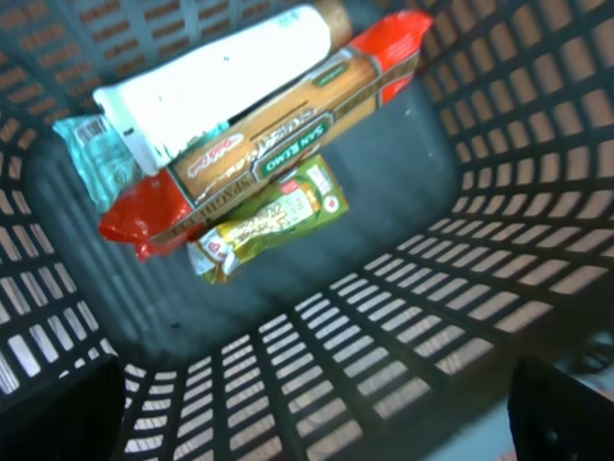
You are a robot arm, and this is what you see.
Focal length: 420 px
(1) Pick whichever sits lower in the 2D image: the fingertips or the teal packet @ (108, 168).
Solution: the fingertips
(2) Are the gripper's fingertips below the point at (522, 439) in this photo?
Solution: no
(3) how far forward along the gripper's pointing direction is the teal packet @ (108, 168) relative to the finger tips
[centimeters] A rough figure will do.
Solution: approximately 24 centimeters
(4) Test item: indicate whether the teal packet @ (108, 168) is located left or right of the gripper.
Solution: left
